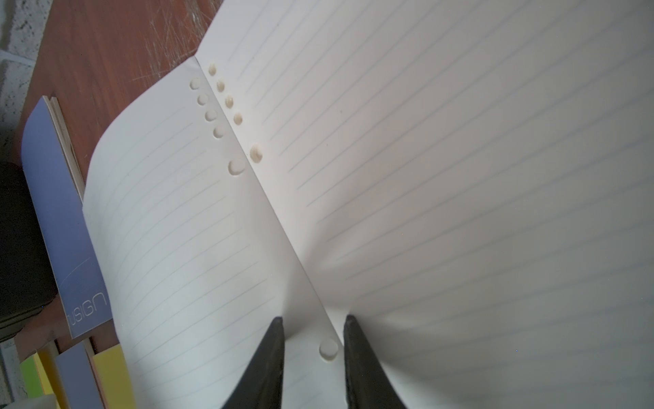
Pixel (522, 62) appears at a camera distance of 6 centimeters.
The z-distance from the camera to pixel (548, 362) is 7 centimeters.
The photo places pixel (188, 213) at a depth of 12 centimeters.
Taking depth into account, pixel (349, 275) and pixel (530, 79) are 8 centimeters apart.
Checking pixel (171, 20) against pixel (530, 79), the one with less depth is pixel (530, 79).
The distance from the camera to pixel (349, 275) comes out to 9 centimeters.
